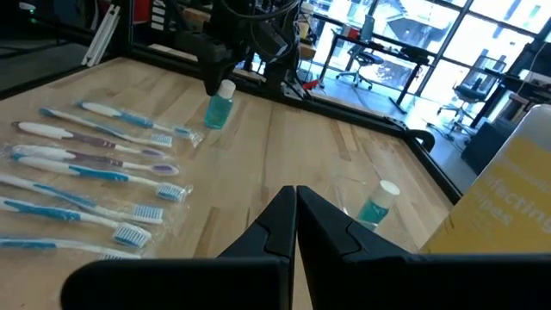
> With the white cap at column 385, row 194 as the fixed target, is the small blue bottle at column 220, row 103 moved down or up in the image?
down
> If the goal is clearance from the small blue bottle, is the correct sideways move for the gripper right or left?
right
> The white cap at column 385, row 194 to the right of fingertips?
yes
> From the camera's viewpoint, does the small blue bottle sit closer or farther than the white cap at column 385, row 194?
farther
